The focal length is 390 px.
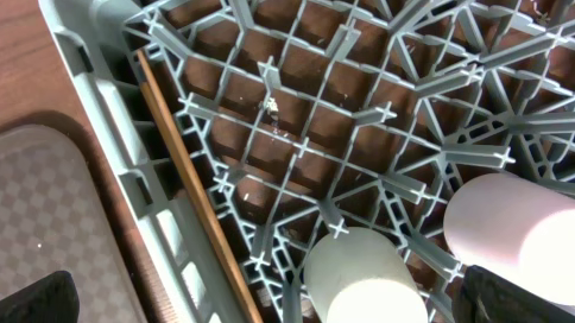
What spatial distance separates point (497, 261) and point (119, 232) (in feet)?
0.950

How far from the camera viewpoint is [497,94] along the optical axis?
1.017ft

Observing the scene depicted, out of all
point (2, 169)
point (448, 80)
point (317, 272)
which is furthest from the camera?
point (2, 169)

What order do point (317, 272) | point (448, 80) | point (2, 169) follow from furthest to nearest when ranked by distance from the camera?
point (2, 169) → point (448, 80) → point (317, 272)

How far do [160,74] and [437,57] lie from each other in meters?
0.221

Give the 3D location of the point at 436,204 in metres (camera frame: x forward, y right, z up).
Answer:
(0.321, 0.120, -0.035)

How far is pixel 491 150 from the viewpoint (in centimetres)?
27.0

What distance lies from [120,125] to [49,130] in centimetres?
11.9

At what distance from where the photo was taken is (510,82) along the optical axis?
12.26 inches

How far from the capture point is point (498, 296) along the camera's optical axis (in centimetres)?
8.3

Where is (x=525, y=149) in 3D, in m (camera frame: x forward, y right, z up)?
(0.306, 0.181, 0.009)

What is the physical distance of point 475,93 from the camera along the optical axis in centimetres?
30.9

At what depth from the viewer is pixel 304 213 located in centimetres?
31.2

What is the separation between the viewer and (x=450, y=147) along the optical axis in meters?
0.307

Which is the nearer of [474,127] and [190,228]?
[190,228]

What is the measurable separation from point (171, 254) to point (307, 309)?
0.444ft

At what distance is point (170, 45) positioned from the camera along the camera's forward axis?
298 mm

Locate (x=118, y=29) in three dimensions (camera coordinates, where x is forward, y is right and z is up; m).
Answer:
(0.297, -0.135, 0.105)

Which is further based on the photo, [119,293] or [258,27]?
[119,293]

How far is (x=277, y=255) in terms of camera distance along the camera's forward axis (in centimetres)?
32.0

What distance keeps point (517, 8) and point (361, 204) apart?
188 millimetres
